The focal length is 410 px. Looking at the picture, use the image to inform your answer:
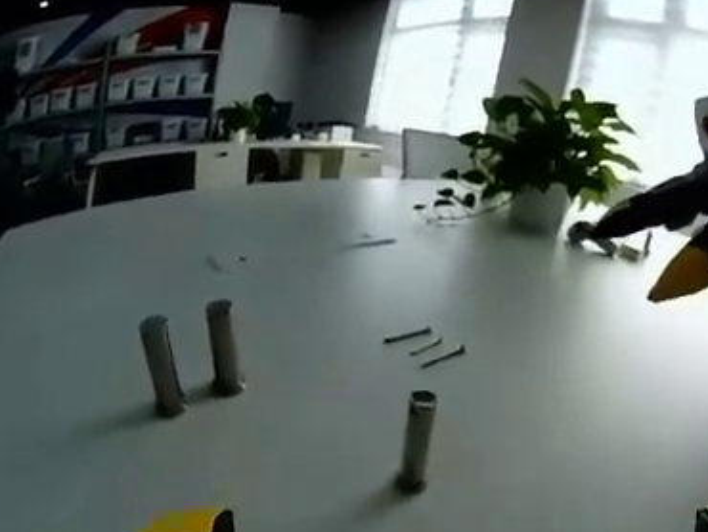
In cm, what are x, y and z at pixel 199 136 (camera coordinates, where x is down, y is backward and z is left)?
(-163.2, -463.1, 196.9)

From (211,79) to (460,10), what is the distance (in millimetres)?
2998

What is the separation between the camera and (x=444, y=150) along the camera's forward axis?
178.7cm

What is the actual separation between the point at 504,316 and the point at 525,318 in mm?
26

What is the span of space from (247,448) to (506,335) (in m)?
0.271

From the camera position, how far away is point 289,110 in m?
3.630

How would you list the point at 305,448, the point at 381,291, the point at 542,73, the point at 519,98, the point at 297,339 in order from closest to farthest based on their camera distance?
the point at 305,448 → the point at 297,339 → the point at 381,291 → the point at 519,98 → the point at 542,73

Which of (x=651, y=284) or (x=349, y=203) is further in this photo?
(x=349, y=203)

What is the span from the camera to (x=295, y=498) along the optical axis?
192 mm

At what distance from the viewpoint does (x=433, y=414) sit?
0.182 metres

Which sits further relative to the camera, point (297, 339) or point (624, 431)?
point (297, 339)

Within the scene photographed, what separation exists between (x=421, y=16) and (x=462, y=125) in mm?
1381

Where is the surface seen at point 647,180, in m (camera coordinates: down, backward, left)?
(-0.611, -1.972, -1.728)

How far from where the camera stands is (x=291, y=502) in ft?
0.622

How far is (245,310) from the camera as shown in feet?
1.296

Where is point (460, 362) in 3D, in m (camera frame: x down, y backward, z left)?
(0.082, -0.329, -0.090)

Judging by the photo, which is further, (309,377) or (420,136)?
(420,136)

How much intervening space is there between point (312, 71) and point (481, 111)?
2941 mm

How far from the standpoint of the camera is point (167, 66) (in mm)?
4178

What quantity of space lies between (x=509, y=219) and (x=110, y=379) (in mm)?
876

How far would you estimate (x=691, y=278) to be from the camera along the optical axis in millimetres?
180

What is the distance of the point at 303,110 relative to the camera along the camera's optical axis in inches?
209.66

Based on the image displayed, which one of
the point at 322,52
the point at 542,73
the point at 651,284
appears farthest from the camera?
the point at 322,52
